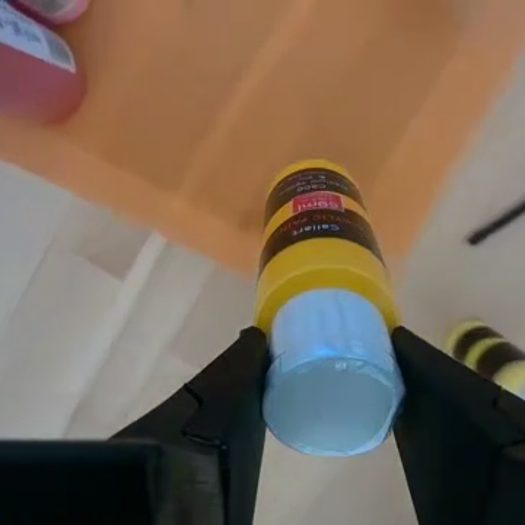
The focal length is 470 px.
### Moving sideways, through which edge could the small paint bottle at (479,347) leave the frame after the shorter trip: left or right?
Right

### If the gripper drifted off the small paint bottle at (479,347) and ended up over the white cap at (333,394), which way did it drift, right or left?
Left

